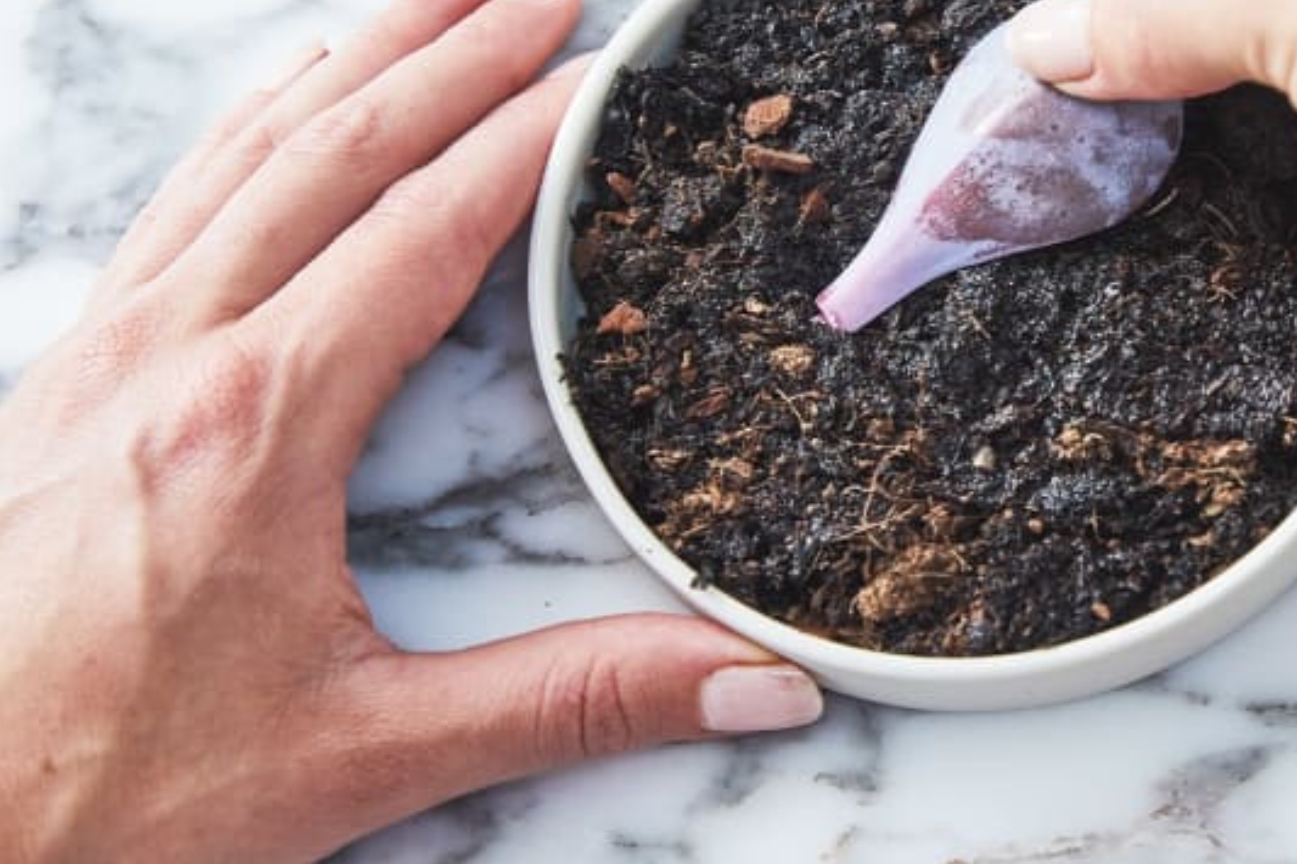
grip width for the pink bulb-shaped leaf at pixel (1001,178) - 1.3 in.
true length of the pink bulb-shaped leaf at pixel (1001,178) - 2.8 in.
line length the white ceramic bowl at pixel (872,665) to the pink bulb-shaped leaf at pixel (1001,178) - 3.4 in.
